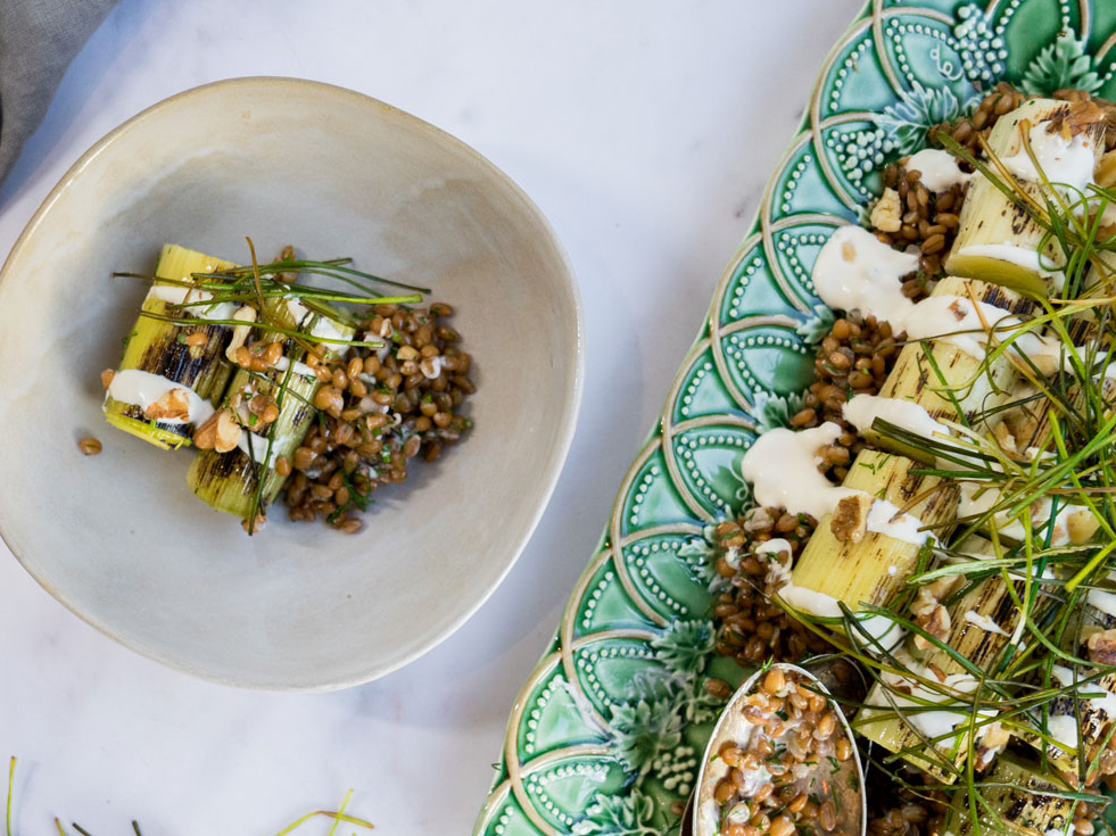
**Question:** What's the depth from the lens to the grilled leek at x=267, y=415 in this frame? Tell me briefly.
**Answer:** 42.4 cm.

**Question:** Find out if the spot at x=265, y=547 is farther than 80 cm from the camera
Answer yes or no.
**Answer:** No

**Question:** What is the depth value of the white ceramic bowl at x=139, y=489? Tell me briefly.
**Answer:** 45.1 cm or so.

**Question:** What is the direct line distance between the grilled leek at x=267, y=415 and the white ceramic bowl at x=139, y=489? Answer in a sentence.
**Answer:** The distance is about 5.6 cm.

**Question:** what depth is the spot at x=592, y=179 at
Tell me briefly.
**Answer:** 47.2 cm from the camera.

